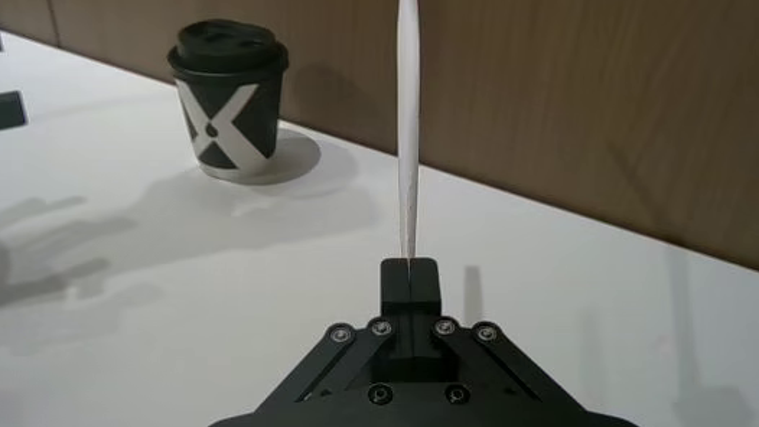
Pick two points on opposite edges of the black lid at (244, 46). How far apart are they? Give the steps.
Actual size ≈ 7.4 cm
Edge pixels: (178, 46), (282, 46)
Size in the image = 282 - 178 = 104 px
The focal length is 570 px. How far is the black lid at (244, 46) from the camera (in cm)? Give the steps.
Distance from the camera = focal length * actual size / size in the image = 570 * 7.4 / 104 = 40.6 cm
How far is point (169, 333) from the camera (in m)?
0.313
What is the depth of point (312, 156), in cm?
49.1
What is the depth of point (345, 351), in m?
0.141
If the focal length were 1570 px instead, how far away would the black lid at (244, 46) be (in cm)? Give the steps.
Distance from the camera = focal length * actual size / size in the image = 1570 * 7.4 / 104 = 111.7 cm
